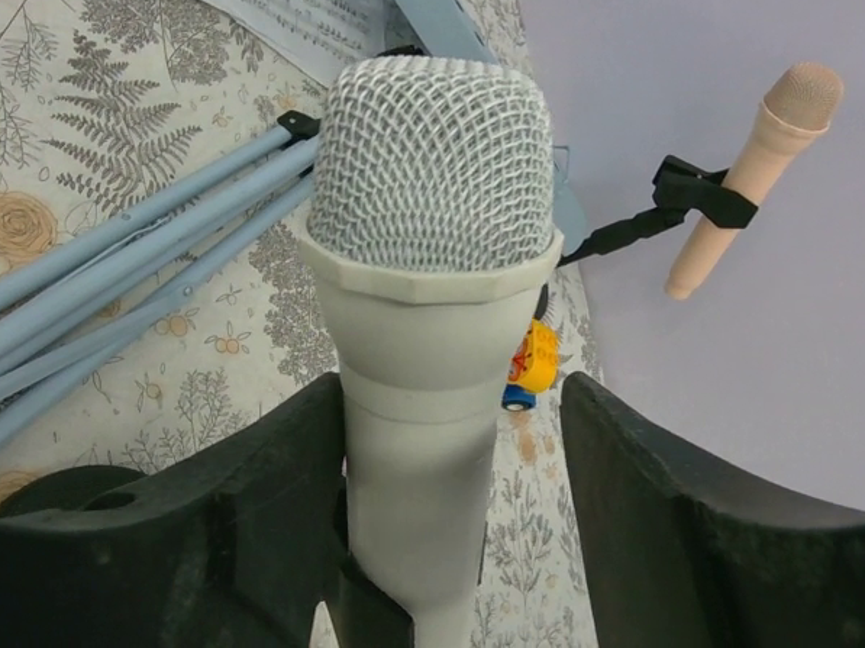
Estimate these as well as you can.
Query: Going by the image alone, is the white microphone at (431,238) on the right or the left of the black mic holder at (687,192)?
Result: left
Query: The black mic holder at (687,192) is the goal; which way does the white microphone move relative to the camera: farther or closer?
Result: farther
